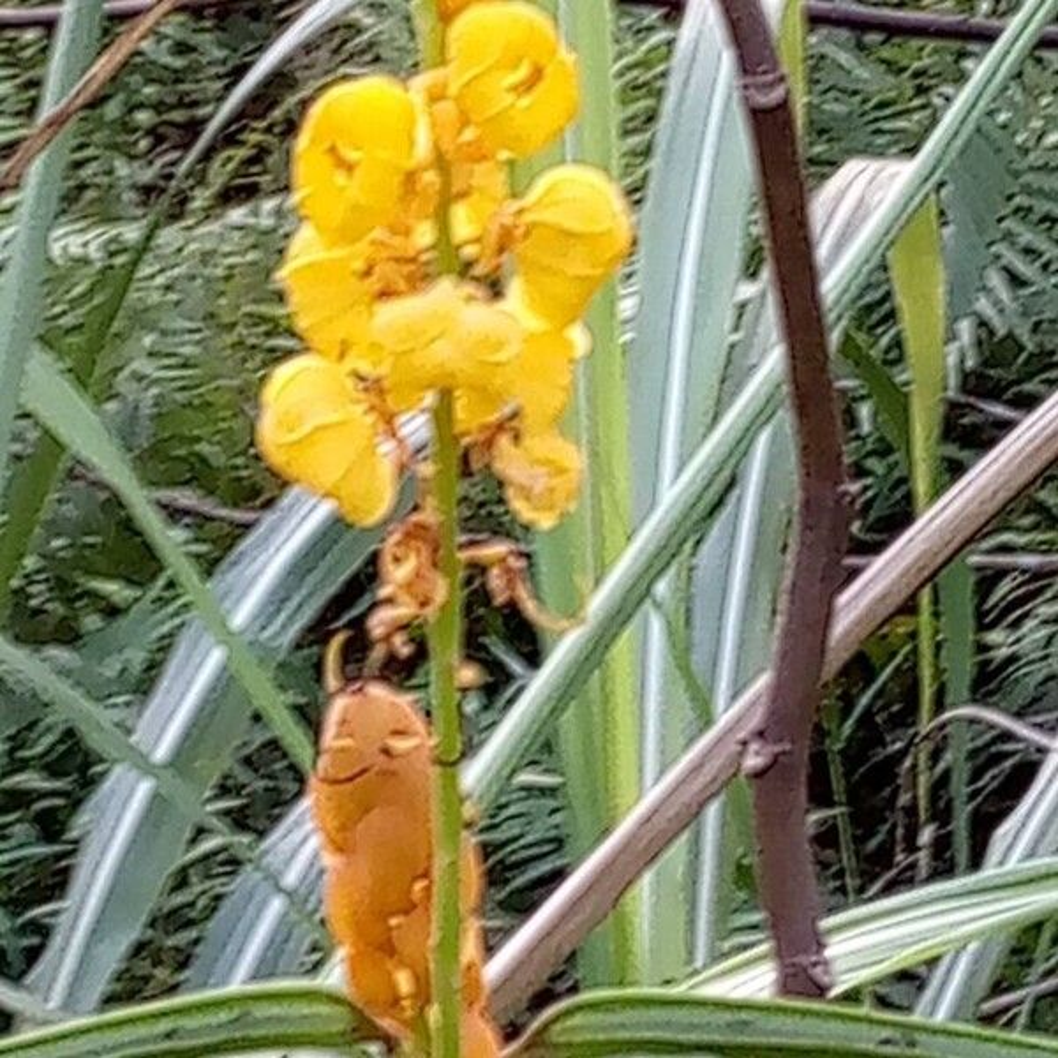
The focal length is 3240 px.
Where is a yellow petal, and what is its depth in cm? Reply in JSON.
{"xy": [325, 438], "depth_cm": 39.7}
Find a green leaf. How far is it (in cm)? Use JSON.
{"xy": [926, 417], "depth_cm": 69.8}
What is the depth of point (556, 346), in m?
0.397
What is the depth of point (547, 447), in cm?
40.6
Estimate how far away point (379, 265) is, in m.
0.391
